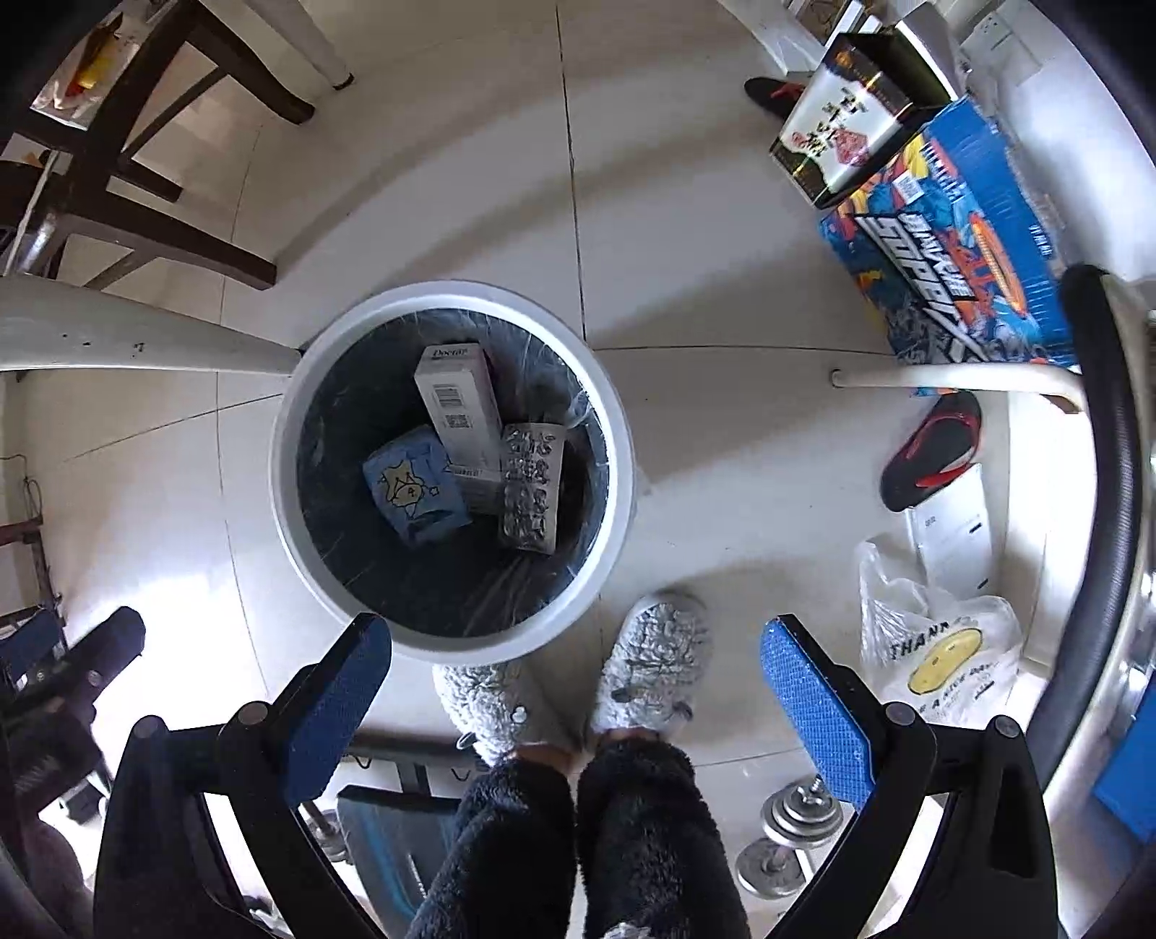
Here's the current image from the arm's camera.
[INFO] the silver blister sheet end-to-end length: 4.4 inches
[INFO] the grey-white carton or the red-and-black sandal in front: the grey-white carton
[INFO] spatial distance the red-and-black sandal seen at (933,448) to the crumpled plastic bag seen at (940,651): 10.8 inches
[INFO] d(the silver blister sheet seen at (532,488), the blue printed pack seen at (416,485)): 3.9 inches
